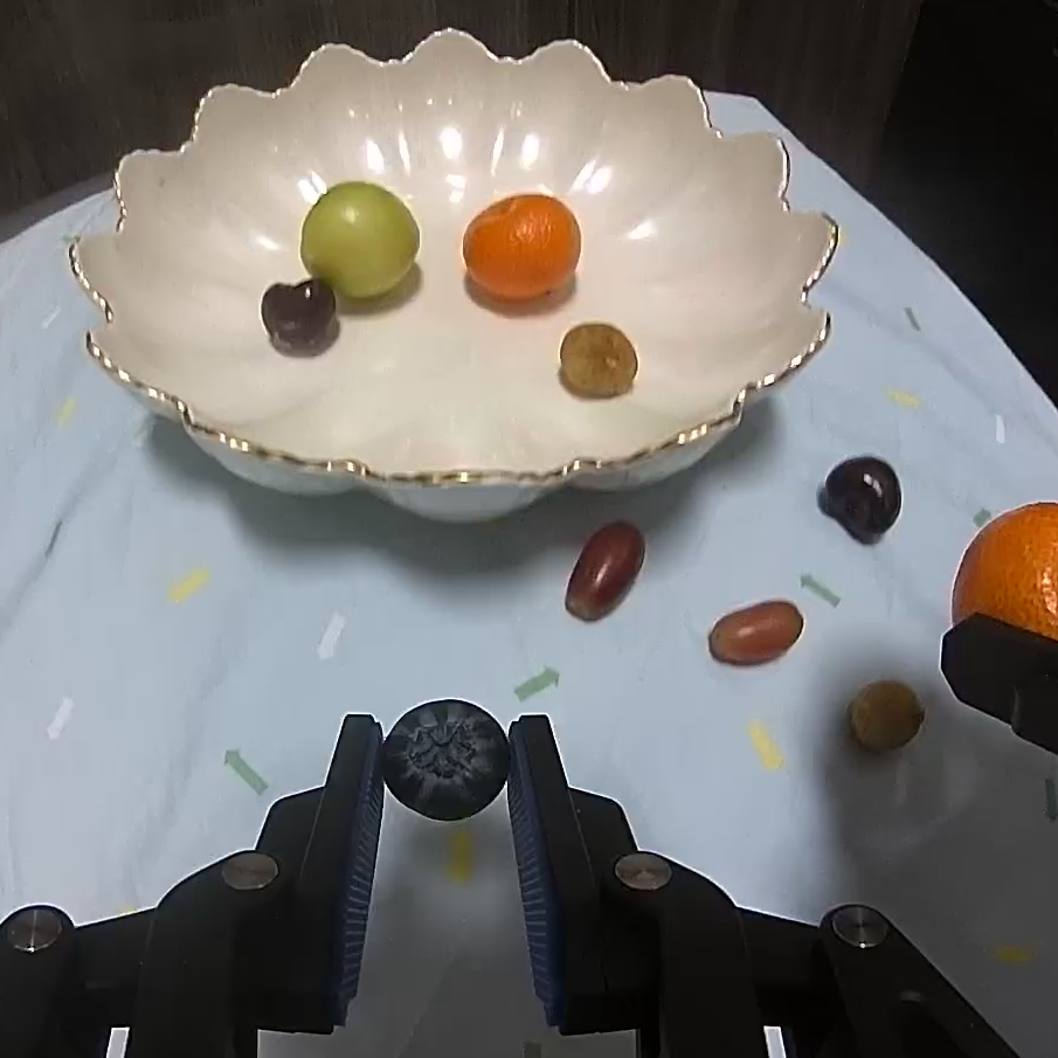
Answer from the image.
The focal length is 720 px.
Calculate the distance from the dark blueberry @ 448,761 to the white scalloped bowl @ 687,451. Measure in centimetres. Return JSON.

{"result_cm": 11.0}

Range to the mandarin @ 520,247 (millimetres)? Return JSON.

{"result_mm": 256}

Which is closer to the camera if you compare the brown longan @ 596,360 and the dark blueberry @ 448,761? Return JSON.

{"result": "dark blueberry"}

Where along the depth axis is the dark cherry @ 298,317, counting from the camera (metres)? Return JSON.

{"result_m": 0.262}

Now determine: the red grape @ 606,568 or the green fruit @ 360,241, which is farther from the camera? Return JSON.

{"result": "green fruit"}

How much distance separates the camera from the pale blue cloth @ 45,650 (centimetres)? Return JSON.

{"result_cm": 22.1}

